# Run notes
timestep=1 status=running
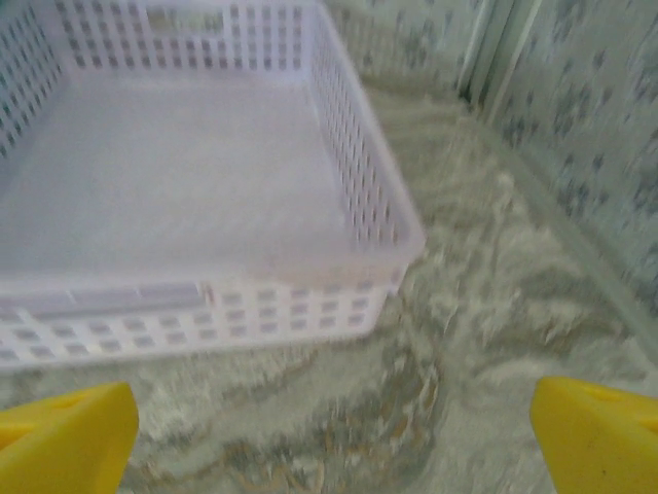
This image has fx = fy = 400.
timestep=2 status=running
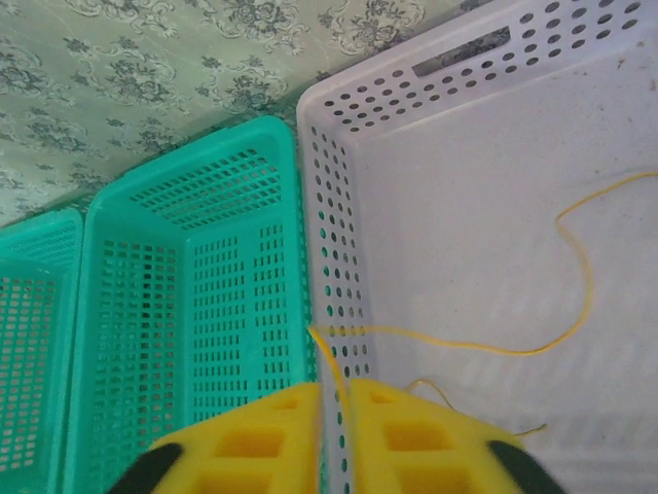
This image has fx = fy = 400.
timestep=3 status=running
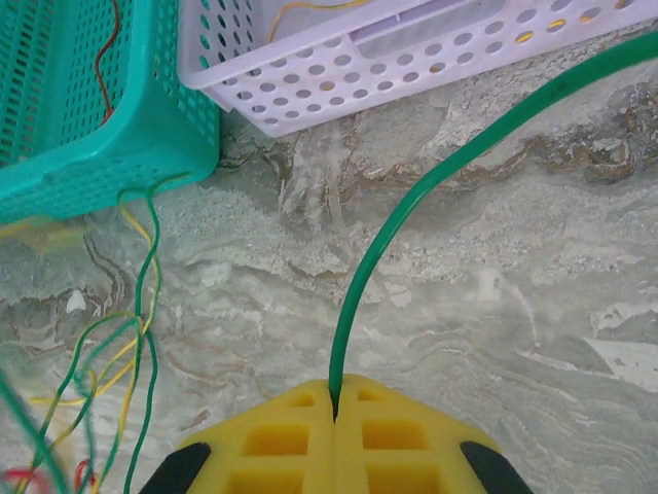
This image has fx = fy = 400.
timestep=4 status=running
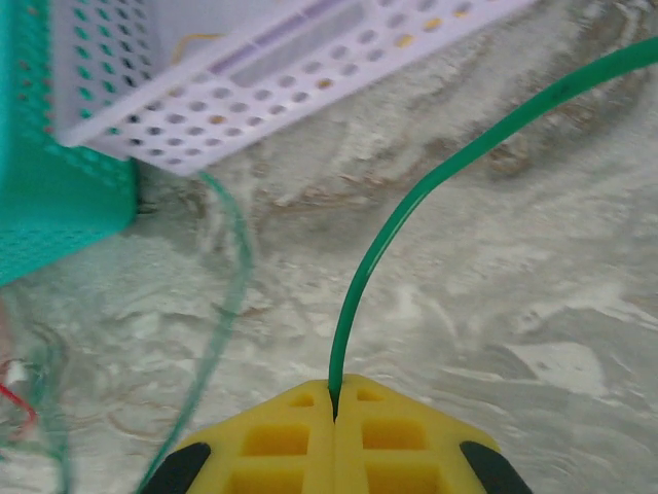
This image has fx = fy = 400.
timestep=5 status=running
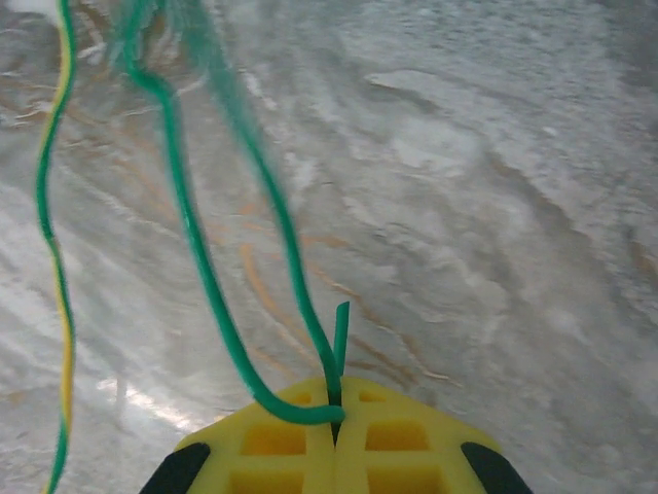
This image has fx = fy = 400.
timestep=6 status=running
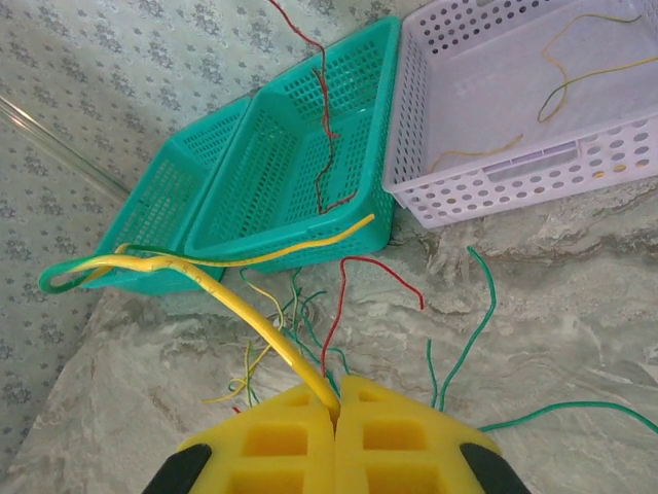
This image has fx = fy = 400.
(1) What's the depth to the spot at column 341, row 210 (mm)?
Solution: Maybe 358 millimetres.
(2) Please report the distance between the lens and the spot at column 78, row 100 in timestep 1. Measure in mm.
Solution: 365 millimetres from the camera.
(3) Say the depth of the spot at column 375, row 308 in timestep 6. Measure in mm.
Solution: 412 millimetres.
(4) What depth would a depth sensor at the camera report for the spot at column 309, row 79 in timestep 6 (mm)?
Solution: The spot at column 309, row 79 in timestep 6 sits about 627 millimetres away.
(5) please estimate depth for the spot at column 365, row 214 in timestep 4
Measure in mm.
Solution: 213 millimetres.
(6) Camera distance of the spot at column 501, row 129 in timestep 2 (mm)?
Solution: About 315 millimetres.
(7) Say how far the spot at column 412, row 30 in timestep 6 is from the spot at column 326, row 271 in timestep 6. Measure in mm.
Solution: My estimate is 360 millimetres.
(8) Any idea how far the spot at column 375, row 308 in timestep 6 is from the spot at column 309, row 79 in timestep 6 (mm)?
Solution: Around 398 millimetres, point to point.
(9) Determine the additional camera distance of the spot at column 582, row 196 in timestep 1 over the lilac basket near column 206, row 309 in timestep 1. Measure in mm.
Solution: Around 196 millimetres deeper.
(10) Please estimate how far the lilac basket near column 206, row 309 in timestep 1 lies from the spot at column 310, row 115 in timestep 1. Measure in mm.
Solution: It comes to 260 millimetres.
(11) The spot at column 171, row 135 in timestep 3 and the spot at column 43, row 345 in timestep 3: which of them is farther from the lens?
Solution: The farther one is the spot at column 43, row 345 in timestep 3.
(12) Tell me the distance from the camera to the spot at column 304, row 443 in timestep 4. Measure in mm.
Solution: It's 70 millimetres away.
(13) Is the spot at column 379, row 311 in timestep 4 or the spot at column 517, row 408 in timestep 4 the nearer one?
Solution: It's the spot at column 517, row 408 in timestep 4.
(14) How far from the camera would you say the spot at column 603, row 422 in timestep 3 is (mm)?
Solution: Maybe 172 millimetres.
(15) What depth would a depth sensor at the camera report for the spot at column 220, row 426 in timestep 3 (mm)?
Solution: That's 70 millimetres.
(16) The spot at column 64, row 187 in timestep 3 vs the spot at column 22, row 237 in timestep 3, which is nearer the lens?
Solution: The nearer one is the spot at column 64, row 187 in timestep 3.
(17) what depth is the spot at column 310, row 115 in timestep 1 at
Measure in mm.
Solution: The camera is 382 millimetres from the spot at column 310, row 115 in timestep 1.
